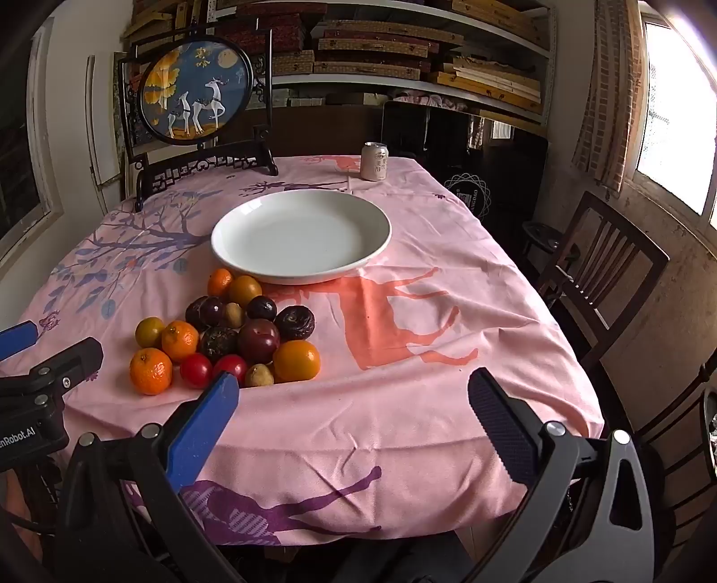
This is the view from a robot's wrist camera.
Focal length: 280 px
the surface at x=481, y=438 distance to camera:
18.4 cm
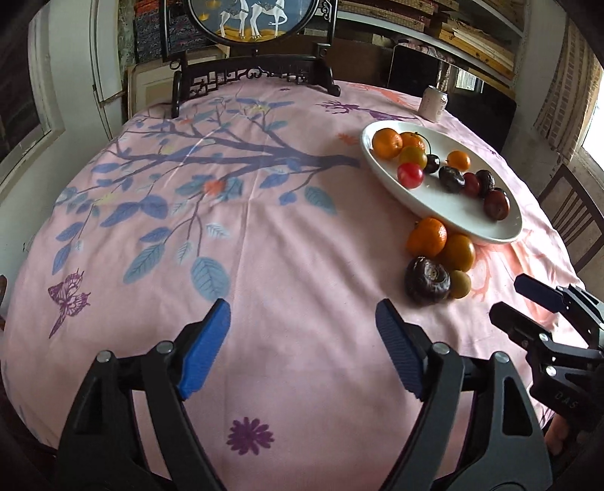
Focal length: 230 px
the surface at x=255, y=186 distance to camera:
23.1 cm
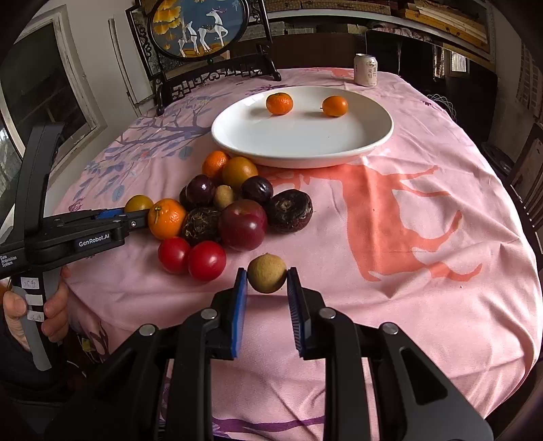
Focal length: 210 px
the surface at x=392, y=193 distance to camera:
18.3 cm
